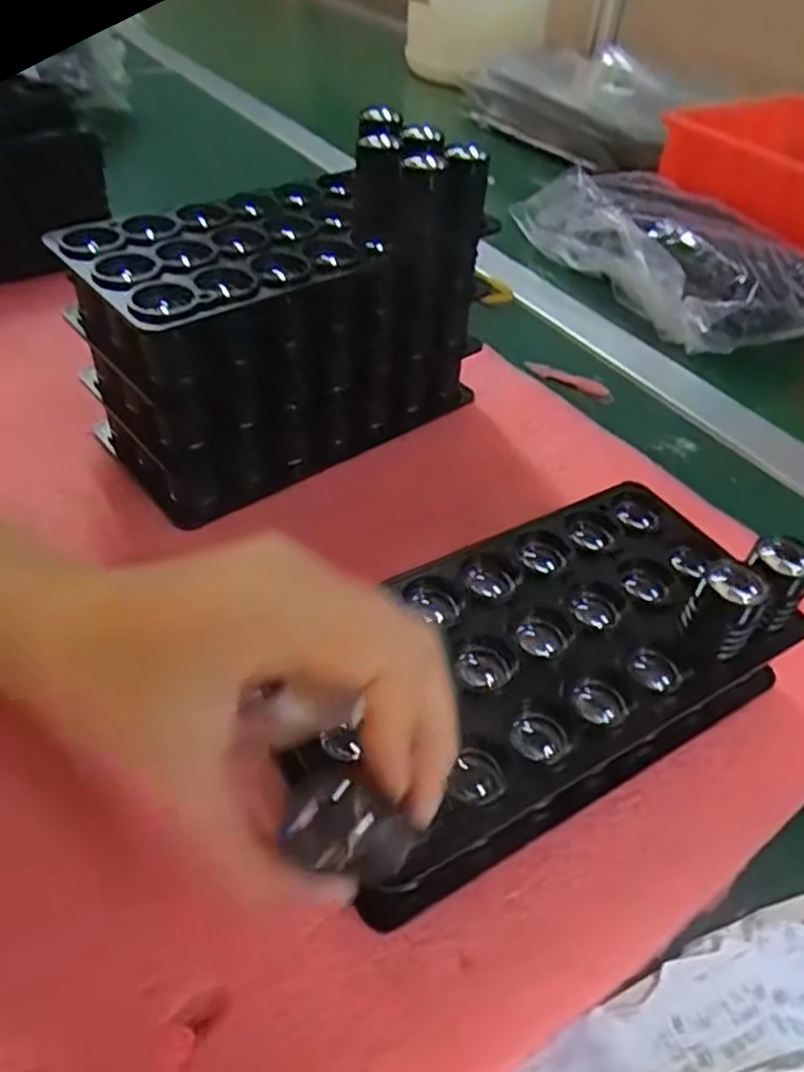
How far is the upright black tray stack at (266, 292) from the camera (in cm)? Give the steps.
Endpoints: (75, 326), (487, 166)
True size ≈ 22.3 cm
Size in the image = √((487 − 75)² + (326 − 166)²) = 442 px
Focal length ≈ 740 px
Depth = focal length × true size ÷ size in the image = 740 × 22.3 ÷ 442 = 37.3 cm
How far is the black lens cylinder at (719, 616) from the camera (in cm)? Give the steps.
Endpoints: (748, 566), (700, 653)
True size ≈ 3.5 cm
Size in the image = √((748 − 700)² + (653 − 566)²) = 99 px
Depth = focal length × true size ÷ size in the image = 740 × 3.5 ÷ 99 = 26.2 cm
